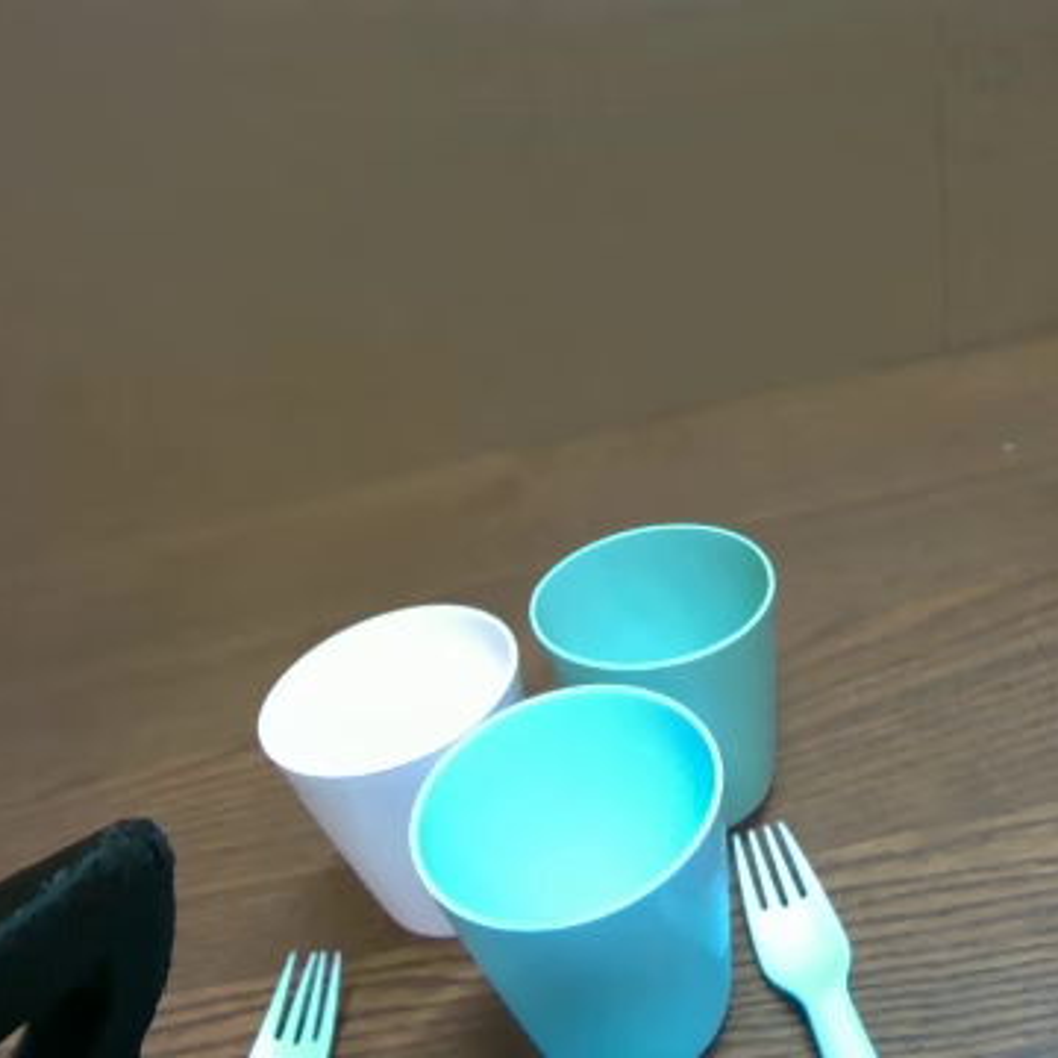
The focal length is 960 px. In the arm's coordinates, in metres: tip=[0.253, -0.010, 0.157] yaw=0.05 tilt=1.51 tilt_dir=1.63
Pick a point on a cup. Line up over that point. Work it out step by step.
Cup: pixel (383, 695)
Going straight down, the gripper lands: below the image
Error right in the image ≈ -0.103 m
Error up in the image ≈ 0.170 m
Image right, in the arm's axes = (cos(yaw), sin(yaw)) = (cos(0.05), sin(0.05)) = (0.999, 0.050)
Image up, in the arm's axes = (-sin(yaw), cos(yaw)) = (-0.050, 0.999)
Move = error right × image right + error up × image up = -0.103 × (0.999, 0.050) + 0.170 × (-0.050, 0.999) = (-0.111, 0.165) m
Target = tip + move = (0.253, -0.010) + (-0.111, 0.165) = (0.142, 0.155) m
Distance to move = √((-0.111)² + 0.165²) = 0.199 m
Lined up to begin with (within 0.02 m)? 0.199 ≥ 0.02, so no
